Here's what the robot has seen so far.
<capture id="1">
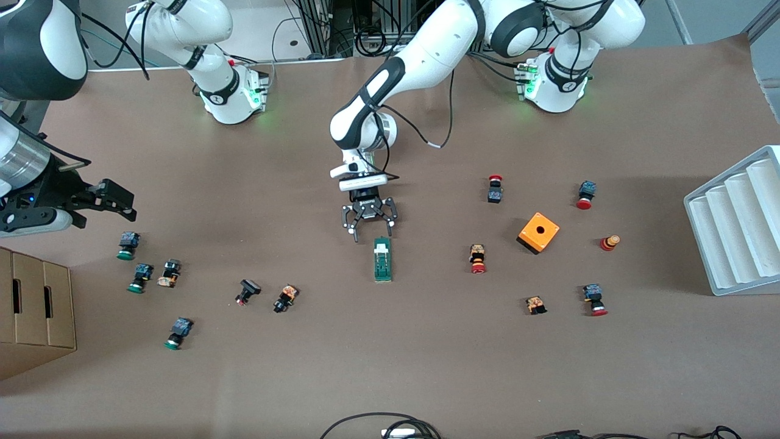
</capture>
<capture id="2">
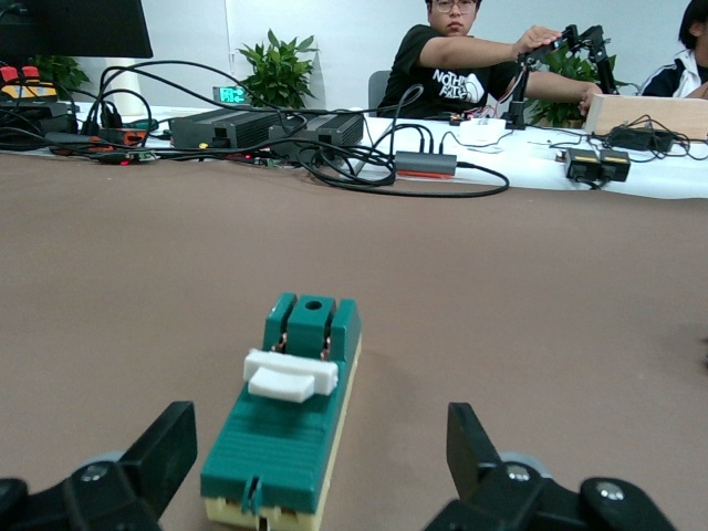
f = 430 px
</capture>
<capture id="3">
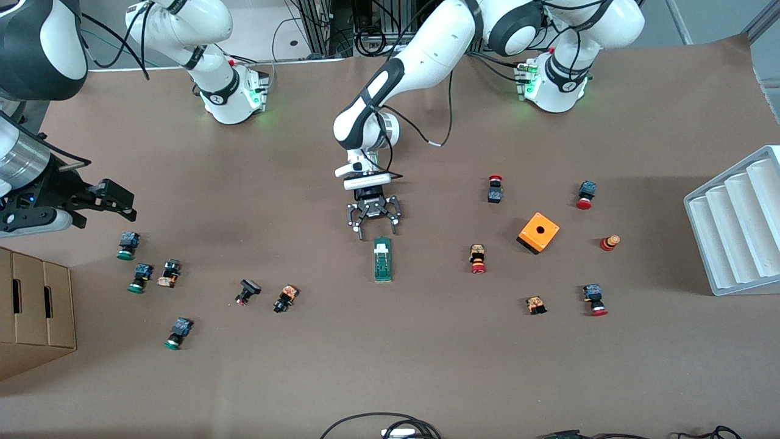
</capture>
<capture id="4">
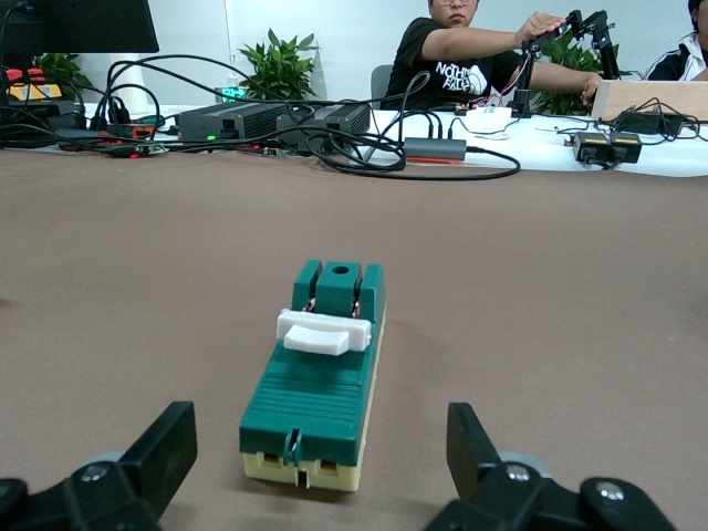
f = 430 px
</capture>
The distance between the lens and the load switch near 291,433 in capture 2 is 16.9 cm.
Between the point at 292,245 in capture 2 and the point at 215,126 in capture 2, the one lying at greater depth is the point at 215,126 in capture 2.
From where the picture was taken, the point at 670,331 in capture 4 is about 25.2 cm away.
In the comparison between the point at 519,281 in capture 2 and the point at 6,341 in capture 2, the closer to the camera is the point at 6,341 in capture 2.
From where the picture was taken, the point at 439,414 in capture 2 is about 21.8 cm away.
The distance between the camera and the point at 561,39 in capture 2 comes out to 113.8 cm.
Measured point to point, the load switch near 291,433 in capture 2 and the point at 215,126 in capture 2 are 64.7 cm apart.
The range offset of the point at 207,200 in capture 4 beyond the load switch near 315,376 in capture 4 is 29.6 cm.
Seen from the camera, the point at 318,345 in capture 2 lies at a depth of 20.6 cm.
